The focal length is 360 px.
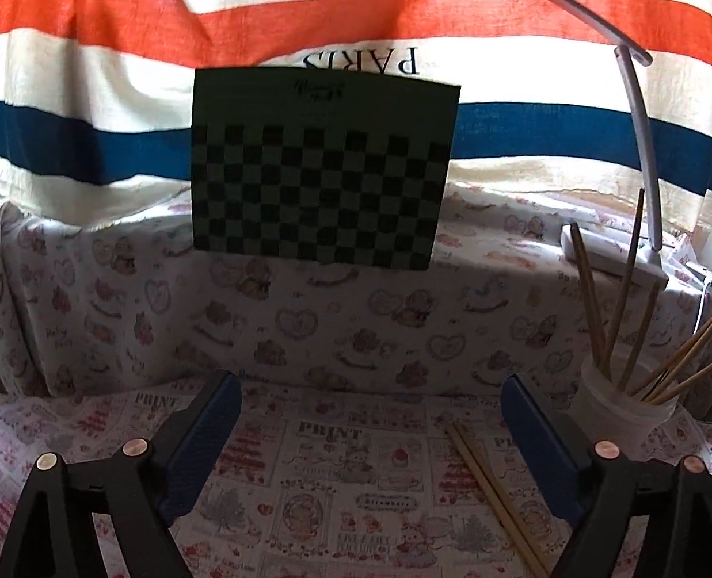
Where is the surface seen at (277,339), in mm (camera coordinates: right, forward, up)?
(-69, 303, -44)

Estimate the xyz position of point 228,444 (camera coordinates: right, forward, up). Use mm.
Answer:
(-105, 257, -128)

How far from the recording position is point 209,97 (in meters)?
0.191

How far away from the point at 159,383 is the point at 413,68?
1.380 feet

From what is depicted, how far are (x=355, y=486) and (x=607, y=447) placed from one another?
0.214 meters

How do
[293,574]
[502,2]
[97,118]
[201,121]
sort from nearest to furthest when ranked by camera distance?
1. [293,574]
2. [201,121]
3. [97,118]
4. [502,2]

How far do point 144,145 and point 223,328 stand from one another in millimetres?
181

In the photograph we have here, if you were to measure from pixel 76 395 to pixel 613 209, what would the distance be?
705mm

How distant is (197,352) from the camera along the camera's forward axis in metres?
0.312

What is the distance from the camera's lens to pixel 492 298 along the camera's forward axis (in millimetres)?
287

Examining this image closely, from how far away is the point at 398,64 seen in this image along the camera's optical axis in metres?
0.317

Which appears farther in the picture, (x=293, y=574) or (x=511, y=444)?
(x=511, y=444)

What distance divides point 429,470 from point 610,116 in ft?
1.345

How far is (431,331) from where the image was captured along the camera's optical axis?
0.989ft

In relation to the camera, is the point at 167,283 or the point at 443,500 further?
the point at 167,283

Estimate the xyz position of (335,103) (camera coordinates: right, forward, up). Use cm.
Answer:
(-1.3, 19.5, 11.3)

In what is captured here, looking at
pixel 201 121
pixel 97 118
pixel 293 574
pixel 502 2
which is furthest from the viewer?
pixel 502 2

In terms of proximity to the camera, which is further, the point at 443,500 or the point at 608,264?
the point at 608,264

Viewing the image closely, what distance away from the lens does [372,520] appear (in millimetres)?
211

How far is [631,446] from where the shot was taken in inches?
8.01

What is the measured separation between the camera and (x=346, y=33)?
0.924 ft

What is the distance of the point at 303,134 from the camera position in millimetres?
205

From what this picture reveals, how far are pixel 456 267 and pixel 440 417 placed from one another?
144 mm
